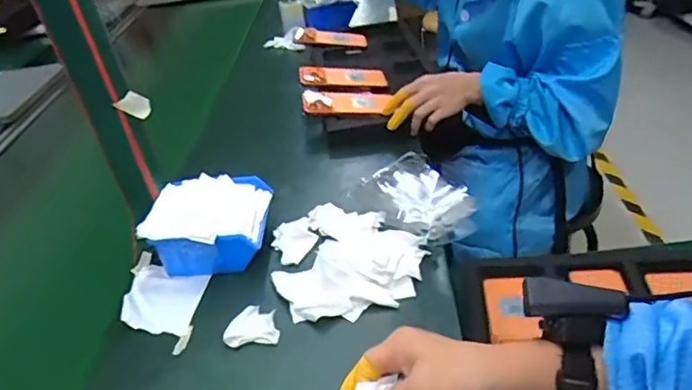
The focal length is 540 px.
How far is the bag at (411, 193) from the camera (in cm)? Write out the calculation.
Edge pixels: (376, 171), (464, 237)
True size: about 14.6 cm
Size in pixels = sqrt((464 - 376)^2 + (237 - 171)^2) = 110 px
Distance from the camera = focal length * true size / size in pixels = 540 * 14.6 / 110 = 71.7 cm
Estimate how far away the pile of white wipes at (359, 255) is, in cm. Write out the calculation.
Edge pixels: (270, 274), (420, 274)
True size: about 17.8 cm
Size in pixels = 420 - 270 = 150 px
Distance from the camera = focal length * true size / size in pixels = 540 * 17.8 / 150 = 64.1 cm
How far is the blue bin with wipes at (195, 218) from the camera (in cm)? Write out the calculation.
Edge pixels: (136, 226), (266, 226)
True size: about 16.6 cm
Size in pixels = 266 - 136 = 130 px
Distance from the camera = focal length * true size / size in pixels = 540 * 16.6 / 130 = 69.0 cm
